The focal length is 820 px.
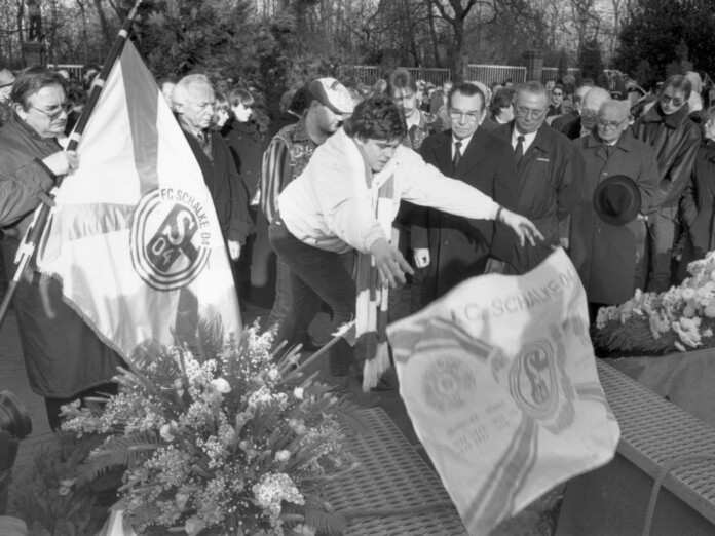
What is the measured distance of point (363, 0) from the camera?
30.8 metres

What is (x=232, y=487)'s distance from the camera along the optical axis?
2007 mm

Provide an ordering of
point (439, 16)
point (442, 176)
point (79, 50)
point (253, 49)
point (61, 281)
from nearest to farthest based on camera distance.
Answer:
point (61, 281)
point (442, 176)
point (253, 49)
point (79, 50)
point (439, 16)

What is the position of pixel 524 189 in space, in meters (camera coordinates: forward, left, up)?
(5.31, -1.08, 0.51)

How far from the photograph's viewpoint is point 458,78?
88.2 feet

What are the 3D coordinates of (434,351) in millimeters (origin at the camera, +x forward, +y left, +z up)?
(2183, -204, -223)

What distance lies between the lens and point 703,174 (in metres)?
6.47

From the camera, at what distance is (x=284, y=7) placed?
1429 centimetres

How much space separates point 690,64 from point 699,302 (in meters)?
13.5

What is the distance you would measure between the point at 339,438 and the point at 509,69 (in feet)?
89.0

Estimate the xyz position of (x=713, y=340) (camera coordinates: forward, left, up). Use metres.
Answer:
(3.92, -1.71, -0.35)

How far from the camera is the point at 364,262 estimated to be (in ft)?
14.1

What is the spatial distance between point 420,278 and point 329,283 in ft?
4.43

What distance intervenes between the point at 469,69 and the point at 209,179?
2421 cm

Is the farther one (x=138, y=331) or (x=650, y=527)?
(x=138, y=331)

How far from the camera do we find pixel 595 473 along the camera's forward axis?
2799mm

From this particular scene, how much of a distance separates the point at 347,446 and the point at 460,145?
277 cm

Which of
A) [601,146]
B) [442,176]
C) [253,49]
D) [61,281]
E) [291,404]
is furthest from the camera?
[253,49]

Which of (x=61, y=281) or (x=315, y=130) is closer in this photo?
(x=61, y=281)

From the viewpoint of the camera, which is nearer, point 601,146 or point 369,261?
point 369,261

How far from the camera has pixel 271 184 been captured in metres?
5.09

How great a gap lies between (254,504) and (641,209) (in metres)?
4.72

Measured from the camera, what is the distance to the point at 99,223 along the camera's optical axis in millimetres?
3472
